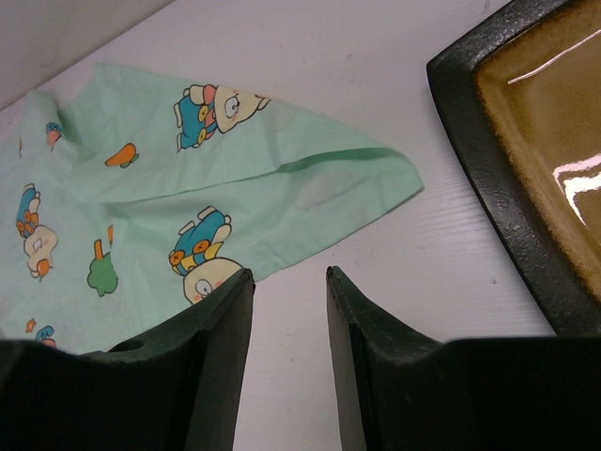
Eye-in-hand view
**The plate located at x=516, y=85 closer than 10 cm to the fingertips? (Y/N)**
N.

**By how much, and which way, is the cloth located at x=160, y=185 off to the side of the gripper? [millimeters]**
Maybe 132 mm left.

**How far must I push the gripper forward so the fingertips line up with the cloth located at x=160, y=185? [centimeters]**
18.2 cm more.

